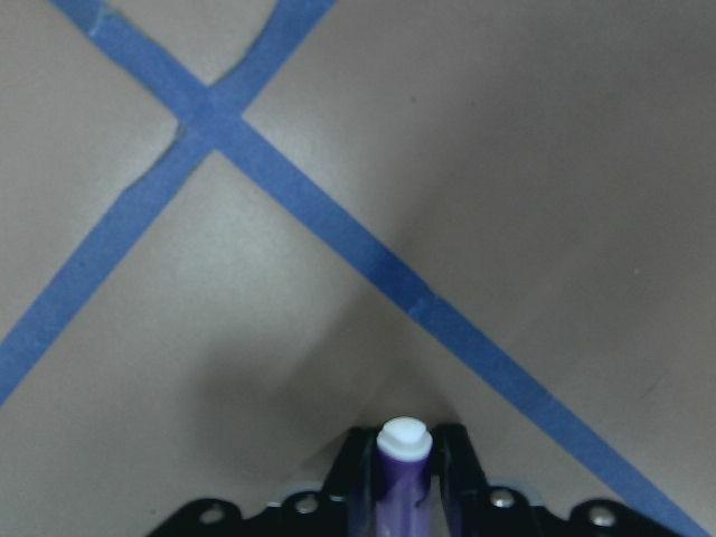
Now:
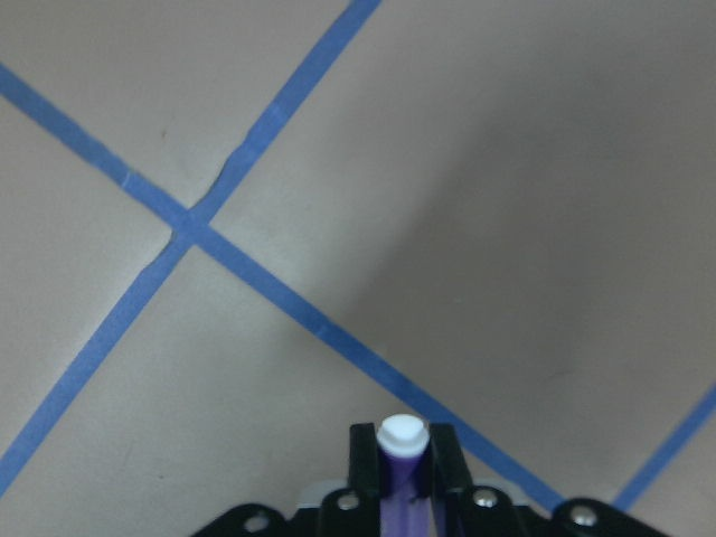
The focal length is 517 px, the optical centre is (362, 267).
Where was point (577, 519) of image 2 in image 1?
on the gripper
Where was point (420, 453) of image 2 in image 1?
moved
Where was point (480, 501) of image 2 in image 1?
on the gripper
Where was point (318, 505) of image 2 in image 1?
on the gripper
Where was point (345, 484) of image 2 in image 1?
on the gripper
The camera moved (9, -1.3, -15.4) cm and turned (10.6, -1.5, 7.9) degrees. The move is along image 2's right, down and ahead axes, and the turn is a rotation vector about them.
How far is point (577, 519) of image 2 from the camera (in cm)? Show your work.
Same point in image 1: it moves with the camera, so can't triangulate
Estimated depth ≈ 10.4 cm
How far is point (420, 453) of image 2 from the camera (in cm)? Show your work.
Same point in image 1: it moved, so can't triangulate
Estimated depth ≈ 14.4 cm
